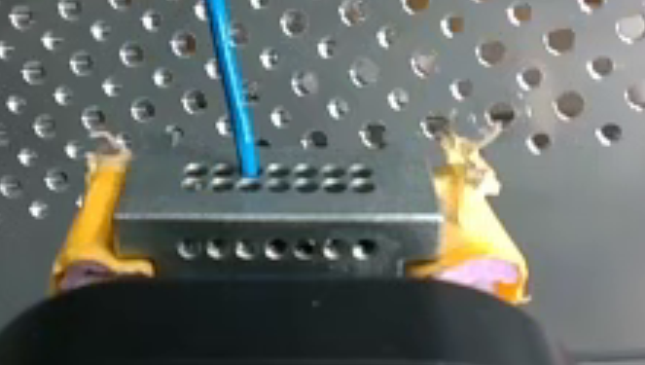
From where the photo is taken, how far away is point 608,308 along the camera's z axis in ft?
0.91

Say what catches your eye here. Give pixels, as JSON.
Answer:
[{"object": "grey connector", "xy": [272, 220]}]

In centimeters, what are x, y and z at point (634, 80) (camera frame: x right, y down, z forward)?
(9.1, -3.0, 26.1)

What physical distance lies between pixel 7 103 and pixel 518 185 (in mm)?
183

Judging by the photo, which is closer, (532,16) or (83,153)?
(532,16)

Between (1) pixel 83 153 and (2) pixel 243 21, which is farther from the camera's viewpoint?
(1) pixel 83 153

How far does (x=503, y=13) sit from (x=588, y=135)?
45 millimetres

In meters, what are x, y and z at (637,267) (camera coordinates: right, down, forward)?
(0.095, 0.025, 0.272)

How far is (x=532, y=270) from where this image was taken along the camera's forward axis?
28.0 cm

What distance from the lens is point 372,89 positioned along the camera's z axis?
0.28 m

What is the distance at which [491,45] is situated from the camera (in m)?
0.27

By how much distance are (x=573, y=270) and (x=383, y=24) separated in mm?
96

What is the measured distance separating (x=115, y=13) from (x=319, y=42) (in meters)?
0.07

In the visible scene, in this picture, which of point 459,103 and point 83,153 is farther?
point 83,153

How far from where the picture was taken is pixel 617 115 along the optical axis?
0.26 meters

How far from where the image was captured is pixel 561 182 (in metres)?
0.27

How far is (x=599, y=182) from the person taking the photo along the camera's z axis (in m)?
0.27

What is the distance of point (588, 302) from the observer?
0.28 metres
